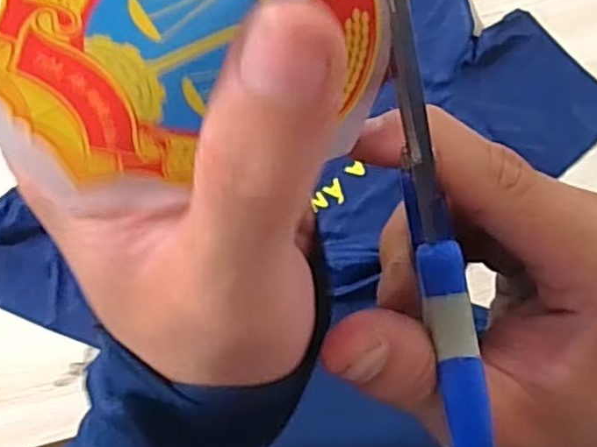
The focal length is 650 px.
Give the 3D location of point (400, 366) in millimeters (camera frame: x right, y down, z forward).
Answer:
(23, 32, 158)

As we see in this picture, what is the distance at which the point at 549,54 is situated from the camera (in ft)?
2.283

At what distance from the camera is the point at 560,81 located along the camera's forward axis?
27.18 inches

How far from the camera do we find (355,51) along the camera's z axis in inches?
4.62

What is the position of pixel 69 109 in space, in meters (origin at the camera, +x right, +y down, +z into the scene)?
(-0.041, -0.021, 0.115)

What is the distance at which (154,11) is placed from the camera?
4.03 inches

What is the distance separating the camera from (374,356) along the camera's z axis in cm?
15.0

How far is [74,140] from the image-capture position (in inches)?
4.74

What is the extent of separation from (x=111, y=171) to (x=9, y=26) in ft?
0.124

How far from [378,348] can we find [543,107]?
0.611 meters

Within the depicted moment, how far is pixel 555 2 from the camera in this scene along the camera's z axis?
0.704m

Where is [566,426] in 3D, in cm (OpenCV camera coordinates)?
(7.0, 5.2, 18.2)

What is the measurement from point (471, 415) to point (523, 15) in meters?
0.628

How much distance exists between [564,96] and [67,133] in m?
0.665

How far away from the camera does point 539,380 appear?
180mm

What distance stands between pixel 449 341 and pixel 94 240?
0.280 feet

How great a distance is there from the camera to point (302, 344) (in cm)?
14.7
